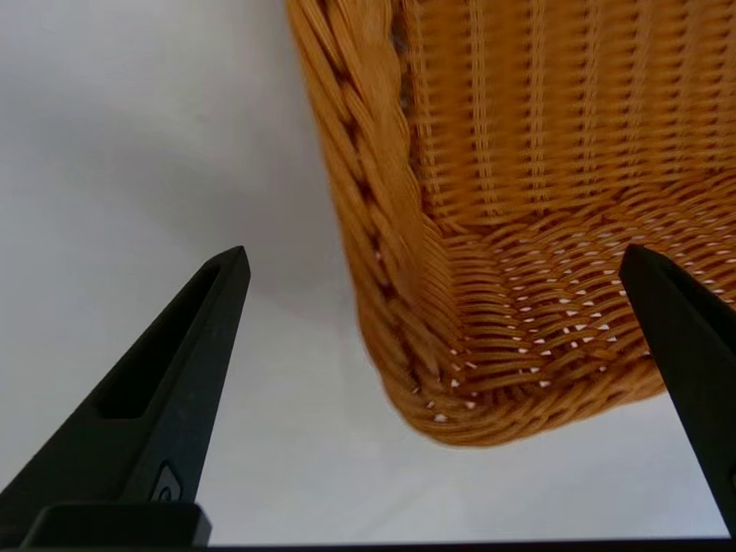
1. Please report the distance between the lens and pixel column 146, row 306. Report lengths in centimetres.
About 20.3 centimetres
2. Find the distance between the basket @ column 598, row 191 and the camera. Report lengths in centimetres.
About 21.2 centimetres
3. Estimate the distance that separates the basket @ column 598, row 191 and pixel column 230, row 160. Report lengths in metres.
About 0.155 metres
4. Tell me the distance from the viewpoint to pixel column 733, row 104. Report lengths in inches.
About 8.2 inches
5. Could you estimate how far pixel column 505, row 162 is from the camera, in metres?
About 0.200 metres
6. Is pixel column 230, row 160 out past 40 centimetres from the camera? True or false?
False
